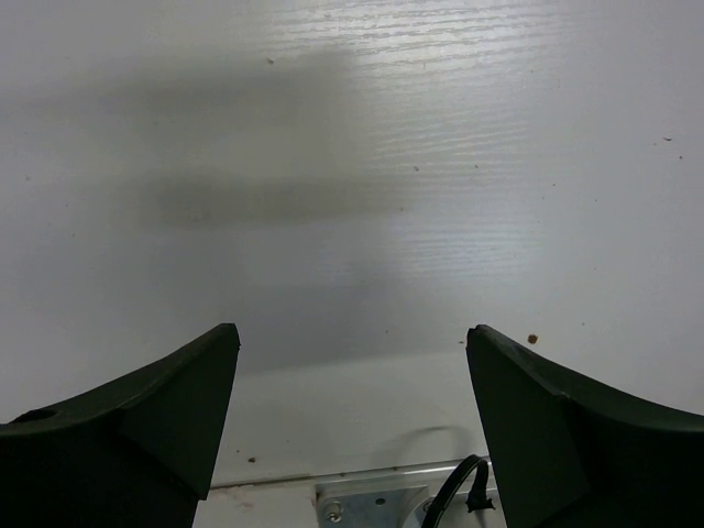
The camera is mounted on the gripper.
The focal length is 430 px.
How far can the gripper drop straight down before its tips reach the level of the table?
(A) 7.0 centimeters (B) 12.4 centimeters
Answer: (A) 7.0 centimeters
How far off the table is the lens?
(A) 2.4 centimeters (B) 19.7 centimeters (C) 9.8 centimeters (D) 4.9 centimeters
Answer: (B) 19.7 centimeters
